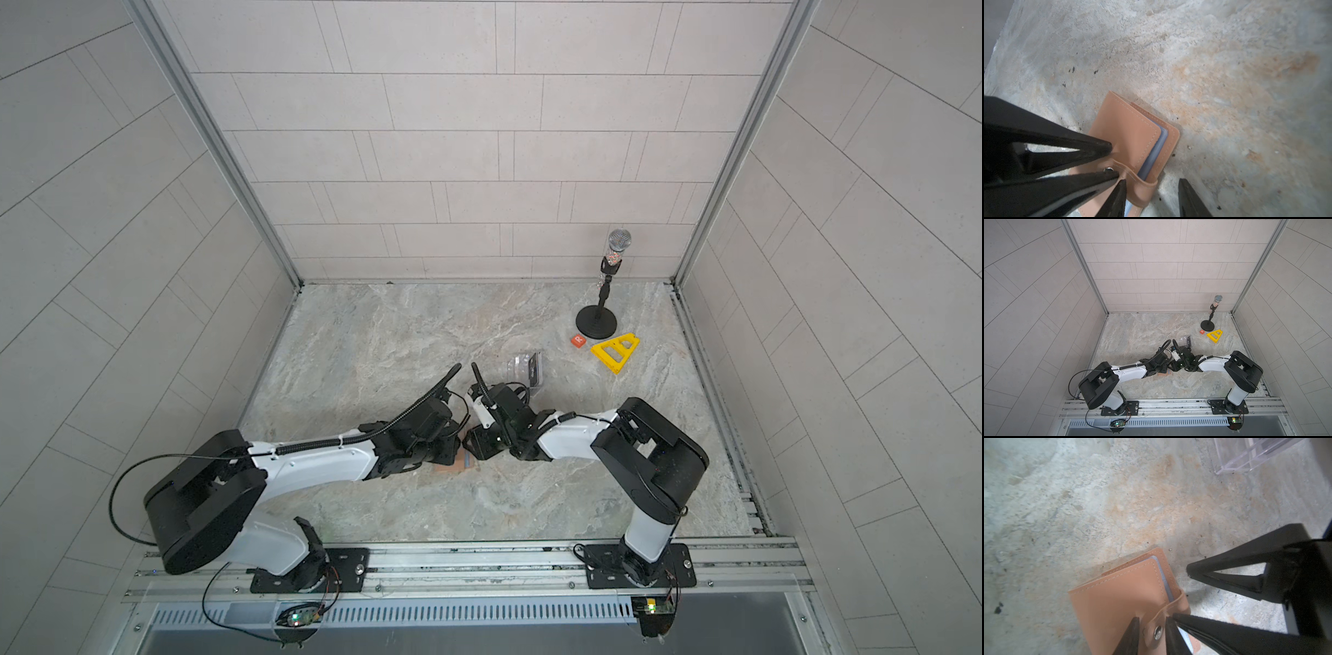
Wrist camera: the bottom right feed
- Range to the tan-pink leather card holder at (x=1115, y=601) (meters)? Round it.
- 0.10 m
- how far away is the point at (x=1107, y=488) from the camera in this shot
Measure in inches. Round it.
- 4 in
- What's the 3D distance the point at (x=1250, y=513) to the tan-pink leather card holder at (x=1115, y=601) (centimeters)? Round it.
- 18 cm
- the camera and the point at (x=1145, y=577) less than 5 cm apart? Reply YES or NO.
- NO
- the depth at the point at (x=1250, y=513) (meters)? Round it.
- 0.15 m
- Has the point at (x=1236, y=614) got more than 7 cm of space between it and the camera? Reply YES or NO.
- YES
